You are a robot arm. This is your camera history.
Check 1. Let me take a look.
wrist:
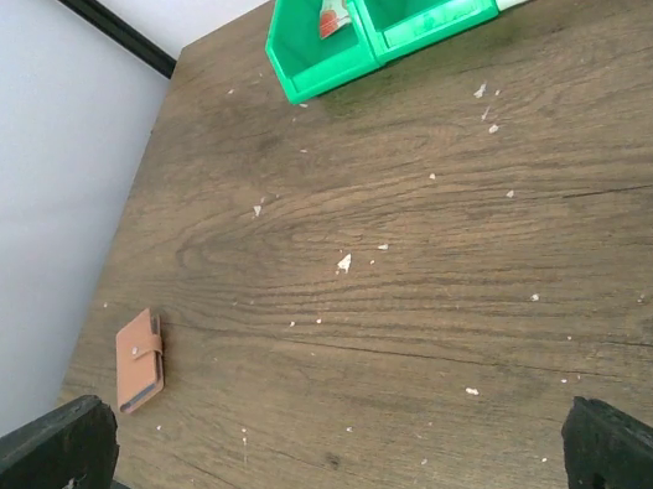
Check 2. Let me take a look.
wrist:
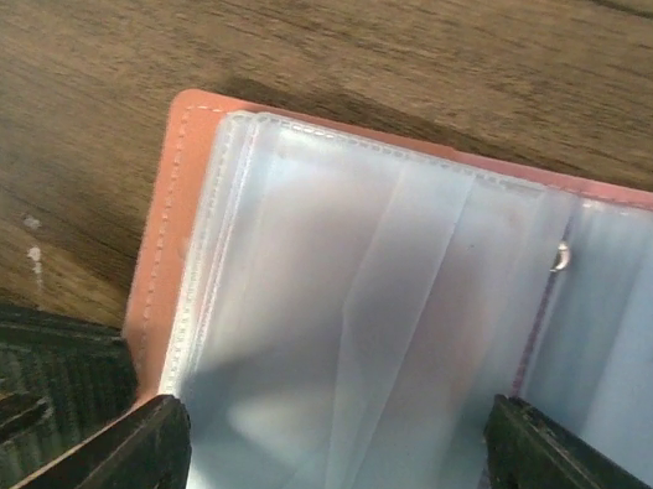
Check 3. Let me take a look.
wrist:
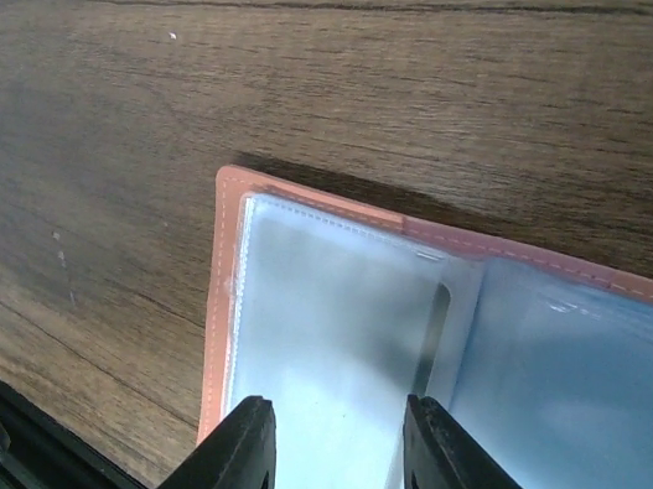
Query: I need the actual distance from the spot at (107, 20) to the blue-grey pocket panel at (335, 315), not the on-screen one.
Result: 5 in
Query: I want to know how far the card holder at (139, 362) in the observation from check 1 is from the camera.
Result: 23 in
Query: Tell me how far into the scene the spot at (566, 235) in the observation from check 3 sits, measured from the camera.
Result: 4 in
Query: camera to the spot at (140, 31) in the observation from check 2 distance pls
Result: 5 in
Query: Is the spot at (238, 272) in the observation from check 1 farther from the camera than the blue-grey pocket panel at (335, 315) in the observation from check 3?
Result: yes
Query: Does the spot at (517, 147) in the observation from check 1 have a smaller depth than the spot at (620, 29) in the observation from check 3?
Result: no
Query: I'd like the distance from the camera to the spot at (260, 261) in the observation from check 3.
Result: 5 in
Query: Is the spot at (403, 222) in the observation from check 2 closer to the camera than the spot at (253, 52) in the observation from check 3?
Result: yes
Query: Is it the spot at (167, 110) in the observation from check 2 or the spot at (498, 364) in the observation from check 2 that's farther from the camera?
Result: the spot at (167, 110) in the observation from check 2
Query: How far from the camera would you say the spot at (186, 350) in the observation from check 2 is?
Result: 4 in
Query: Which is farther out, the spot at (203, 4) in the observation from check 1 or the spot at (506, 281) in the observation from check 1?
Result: the spot at (203, 4) in the observation from check 1
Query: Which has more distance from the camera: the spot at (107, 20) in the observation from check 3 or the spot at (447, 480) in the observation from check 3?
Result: the spot at (107, 20) in the observation from check 3
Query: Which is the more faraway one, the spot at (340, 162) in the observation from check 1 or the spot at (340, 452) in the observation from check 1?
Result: the spot at (340, 162) in the observation from check 1
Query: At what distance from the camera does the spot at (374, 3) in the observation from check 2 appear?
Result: 4 in
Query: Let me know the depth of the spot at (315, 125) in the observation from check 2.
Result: 4 in
